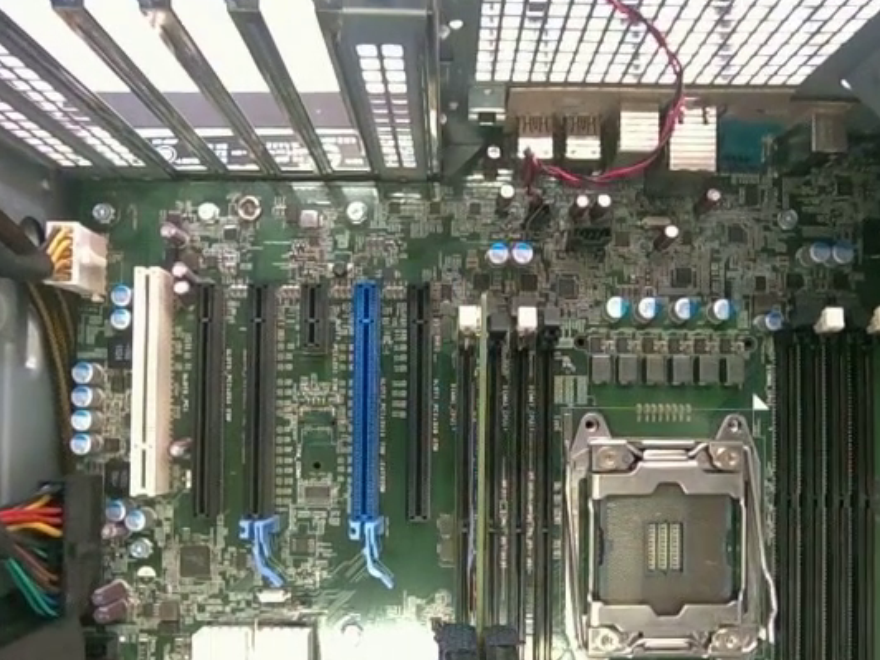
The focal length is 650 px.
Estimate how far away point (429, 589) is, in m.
0.254
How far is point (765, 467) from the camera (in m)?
0.257
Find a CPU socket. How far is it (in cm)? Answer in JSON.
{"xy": [669, 578], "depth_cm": 25.2}
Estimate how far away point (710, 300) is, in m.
0.258
